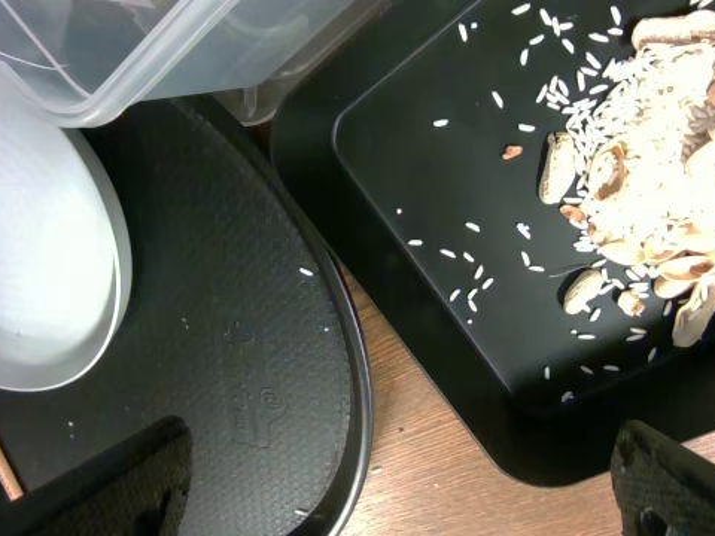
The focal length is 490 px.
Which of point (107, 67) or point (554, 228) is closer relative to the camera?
point (107, 67)

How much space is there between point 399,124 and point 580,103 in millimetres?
71

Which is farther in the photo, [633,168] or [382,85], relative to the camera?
[382,85]

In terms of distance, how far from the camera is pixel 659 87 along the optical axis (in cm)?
16.6

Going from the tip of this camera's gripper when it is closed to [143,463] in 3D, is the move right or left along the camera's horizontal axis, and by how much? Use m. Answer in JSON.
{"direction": "left", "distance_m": 0.043}

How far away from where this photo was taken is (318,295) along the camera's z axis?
9.31 inches

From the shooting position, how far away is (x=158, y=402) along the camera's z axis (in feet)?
0.972

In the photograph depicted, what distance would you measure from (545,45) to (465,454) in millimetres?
196

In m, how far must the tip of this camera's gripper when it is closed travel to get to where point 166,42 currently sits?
0.097

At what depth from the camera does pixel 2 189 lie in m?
0.275

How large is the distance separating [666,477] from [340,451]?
211mm

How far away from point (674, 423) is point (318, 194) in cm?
16.5

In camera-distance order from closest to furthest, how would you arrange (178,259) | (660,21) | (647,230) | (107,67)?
(107,67), (660,21), (647,230), (178,259)

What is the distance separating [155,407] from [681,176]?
0.297 meters

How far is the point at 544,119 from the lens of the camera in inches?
7.23

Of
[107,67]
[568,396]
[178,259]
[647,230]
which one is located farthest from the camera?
[178,259]

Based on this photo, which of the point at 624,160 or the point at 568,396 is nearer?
the point at 624,160

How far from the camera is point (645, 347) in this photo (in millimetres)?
200

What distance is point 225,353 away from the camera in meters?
0.267

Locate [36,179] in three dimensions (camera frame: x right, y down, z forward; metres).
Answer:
(-0.166, -0.046, 0.265)

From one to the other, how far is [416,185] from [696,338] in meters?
0.135

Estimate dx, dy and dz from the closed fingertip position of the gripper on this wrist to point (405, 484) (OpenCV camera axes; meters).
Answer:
(0.019, 0.086, 0.171)

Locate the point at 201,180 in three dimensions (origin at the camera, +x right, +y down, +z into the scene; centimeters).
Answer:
(-7.3, -4.1, 23.7)

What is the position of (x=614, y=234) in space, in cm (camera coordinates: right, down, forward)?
(10.5, -1.4, 18.8)

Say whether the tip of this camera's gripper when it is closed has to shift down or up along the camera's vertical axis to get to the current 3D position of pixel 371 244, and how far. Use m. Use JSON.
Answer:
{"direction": "up", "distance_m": 0.044}

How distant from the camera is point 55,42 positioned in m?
0.133

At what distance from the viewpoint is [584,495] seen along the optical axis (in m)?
0.235
